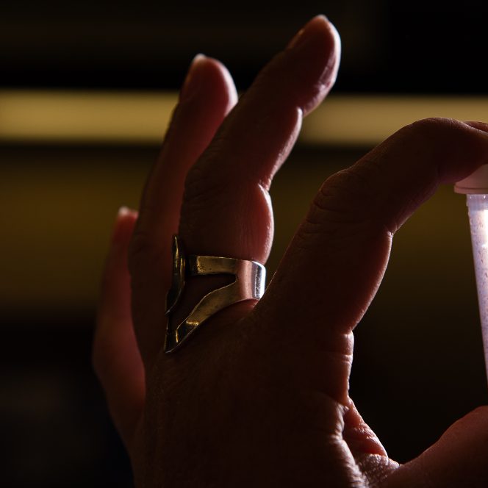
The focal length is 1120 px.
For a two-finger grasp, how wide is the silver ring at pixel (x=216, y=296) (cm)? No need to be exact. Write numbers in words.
two centimetres
